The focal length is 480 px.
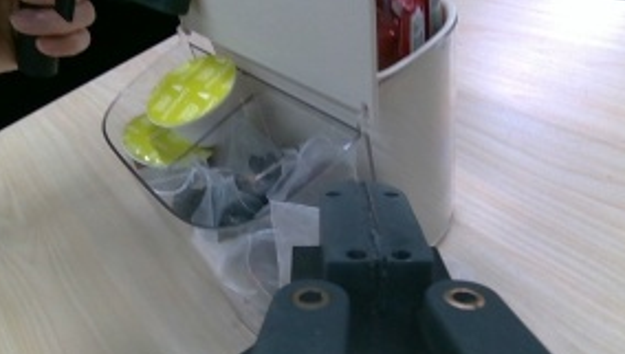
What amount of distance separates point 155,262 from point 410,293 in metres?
0.278

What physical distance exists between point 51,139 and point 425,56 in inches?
16.72

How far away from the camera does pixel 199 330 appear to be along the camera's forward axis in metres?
0.281

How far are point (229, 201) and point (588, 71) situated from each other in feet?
1.019

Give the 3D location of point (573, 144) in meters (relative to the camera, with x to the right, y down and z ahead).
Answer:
(0.177, -0.022, 0.323)

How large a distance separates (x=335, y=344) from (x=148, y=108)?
224mm

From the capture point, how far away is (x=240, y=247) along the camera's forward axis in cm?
20.4

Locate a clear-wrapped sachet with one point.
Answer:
(276, 251)

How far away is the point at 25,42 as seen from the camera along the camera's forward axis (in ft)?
0.998

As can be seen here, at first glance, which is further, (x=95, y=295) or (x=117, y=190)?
(x=117, y=190)

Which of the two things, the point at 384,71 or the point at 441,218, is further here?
the point at 441,218

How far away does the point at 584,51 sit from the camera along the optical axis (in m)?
0.395

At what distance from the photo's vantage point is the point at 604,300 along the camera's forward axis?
0.241 meters

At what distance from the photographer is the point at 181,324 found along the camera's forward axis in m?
0.287

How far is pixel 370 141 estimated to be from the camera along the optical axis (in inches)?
7.71

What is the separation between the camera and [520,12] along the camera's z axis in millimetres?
464

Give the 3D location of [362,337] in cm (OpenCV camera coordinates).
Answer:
(0.9, 2.8, 8.3)

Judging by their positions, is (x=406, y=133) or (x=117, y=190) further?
(x=117, y=190)
